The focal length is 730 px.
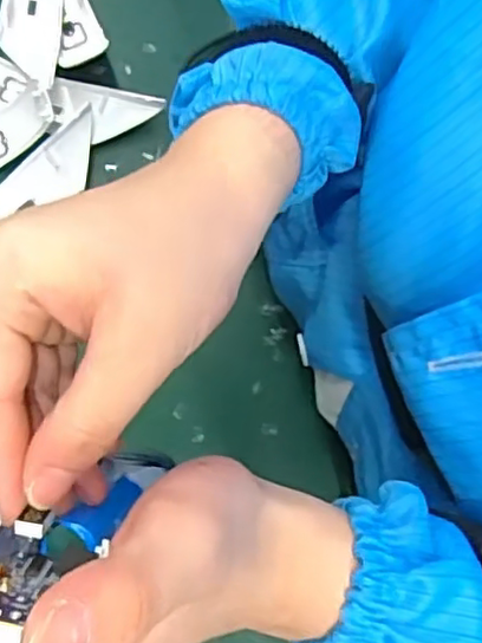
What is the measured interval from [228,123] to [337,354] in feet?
0.67

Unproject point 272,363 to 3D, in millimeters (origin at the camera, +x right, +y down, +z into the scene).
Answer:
(20, 29, 571)

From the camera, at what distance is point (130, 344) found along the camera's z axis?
205 mm

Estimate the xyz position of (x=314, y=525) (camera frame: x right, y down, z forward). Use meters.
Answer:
(0.021, 0.061, 0.240)

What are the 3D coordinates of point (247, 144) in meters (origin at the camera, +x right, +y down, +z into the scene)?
(0.001, -0.057, 0.231)

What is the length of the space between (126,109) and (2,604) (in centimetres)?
45.1

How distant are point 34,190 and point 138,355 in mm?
398

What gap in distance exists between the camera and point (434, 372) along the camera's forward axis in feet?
0.93

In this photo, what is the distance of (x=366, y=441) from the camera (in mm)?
429

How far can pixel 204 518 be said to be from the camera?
19.6 cm

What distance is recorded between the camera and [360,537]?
0.797 feet

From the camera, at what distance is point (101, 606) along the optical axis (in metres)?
0.17

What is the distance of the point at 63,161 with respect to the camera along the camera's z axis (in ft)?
1.85

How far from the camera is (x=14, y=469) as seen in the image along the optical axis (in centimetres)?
20.7

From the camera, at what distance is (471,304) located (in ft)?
0.86

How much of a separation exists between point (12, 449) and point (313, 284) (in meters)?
0.28
